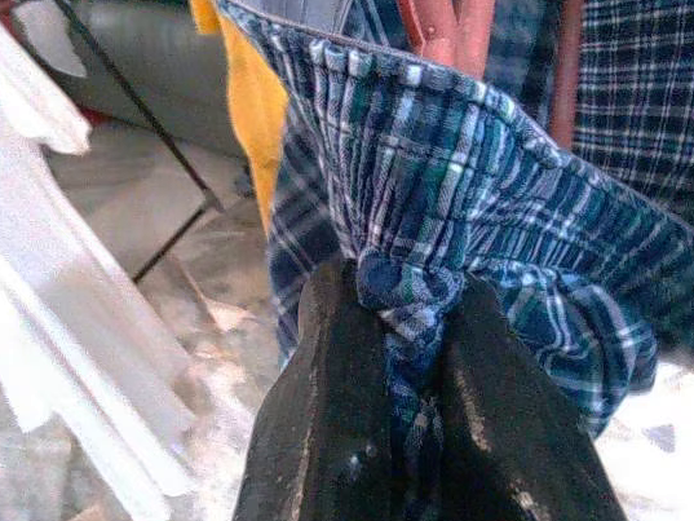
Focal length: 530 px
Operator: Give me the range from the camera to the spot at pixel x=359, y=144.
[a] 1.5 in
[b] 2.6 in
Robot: b
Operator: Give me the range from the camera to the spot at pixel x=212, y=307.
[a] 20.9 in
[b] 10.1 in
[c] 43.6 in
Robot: c
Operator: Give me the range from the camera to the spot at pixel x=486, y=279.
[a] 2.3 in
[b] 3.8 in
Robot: b
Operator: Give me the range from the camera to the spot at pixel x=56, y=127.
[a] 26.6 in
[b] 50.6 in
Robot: a
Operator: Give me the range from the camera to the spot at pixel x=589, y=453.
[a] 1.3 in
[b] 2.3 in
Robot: b
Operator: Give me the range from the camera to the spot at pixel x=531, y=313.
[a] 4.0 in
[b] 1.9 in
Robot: a
